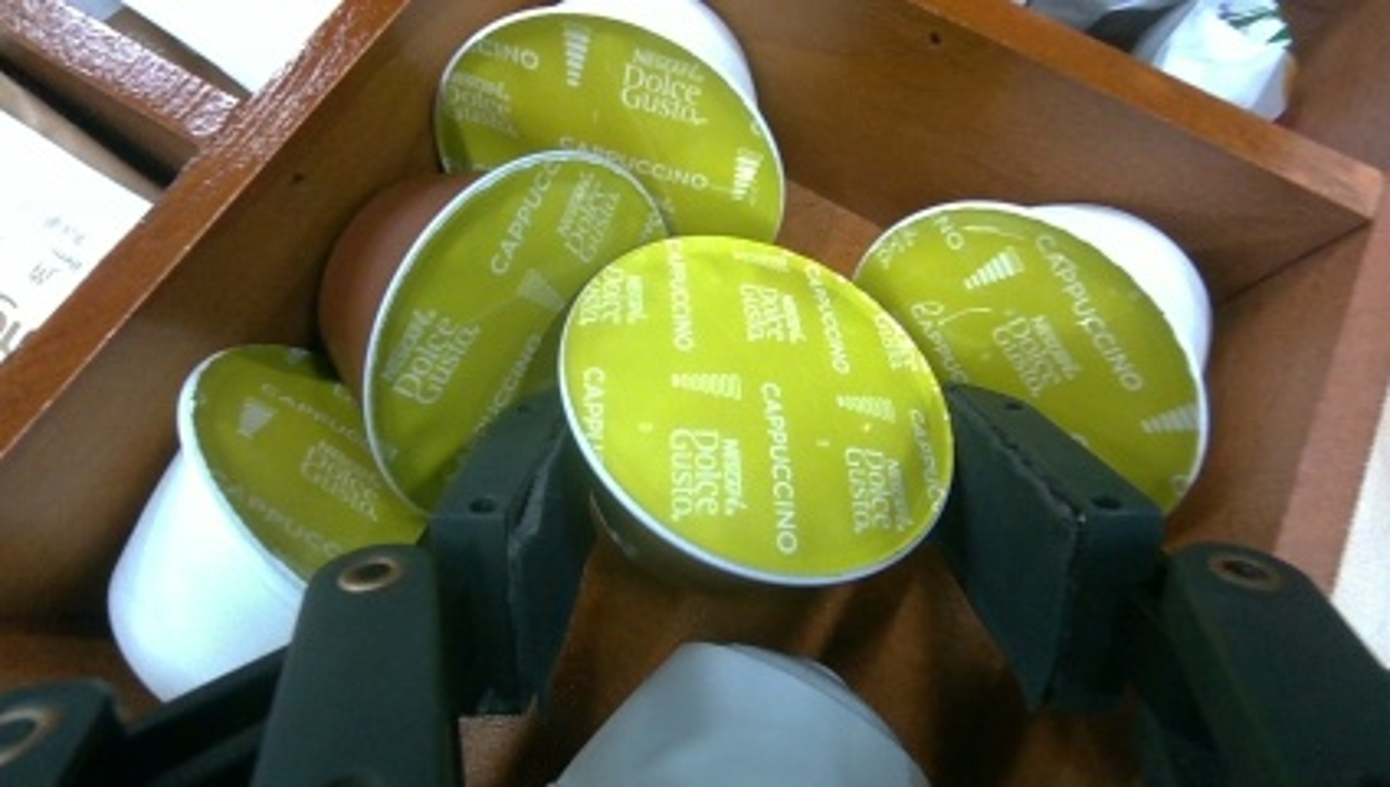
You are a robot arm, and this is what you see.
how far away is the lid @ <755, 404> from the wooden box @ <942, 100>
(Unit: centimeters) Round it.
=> 6
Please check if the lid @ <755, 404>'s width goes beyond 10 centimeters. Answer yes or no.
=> No.
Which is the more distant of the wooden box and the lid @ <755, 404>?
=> wooden box
